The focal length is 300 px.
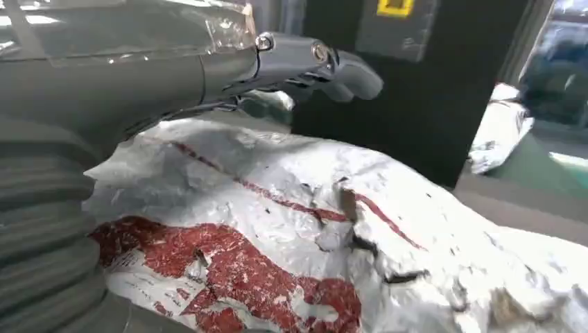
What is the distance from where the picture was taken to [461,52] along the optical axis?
16.1 cm

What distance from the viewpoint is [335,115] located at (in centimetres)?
21.0

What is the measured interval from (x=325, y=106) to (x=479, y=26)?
0.330 feet

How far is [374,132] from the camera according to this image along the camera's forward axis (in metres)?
0.199

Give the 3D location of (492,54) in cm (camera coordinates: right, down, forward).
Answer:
(10.2, -6.0, 15.4)

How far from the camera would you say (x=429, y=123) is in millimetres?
181

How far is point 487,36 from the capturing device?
153mm

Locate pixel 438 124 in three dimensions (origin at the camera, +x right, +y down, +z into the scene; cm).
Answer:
(8.4, -2.6, 17.8)

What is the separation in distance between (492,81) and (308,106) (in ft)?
0.376

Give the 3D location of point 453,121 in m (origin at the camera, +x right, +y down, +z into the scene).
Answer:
(0.091, -0.027, 0.174)

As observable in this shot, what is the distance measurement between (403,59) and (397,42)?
0.010m

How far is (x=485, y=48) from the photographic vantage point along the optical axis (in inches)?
6.09

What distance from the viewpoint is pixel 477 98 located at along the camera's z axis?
164 mm

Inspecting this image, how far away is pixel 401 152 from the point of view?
19.5 centimetres

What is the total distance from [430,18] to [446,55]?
0.022m

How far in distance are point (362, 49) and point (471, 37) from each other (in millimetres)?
61

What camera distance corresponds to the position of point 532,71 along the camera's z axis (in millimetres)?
1373

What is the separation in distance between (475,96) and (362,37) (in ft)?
0.244
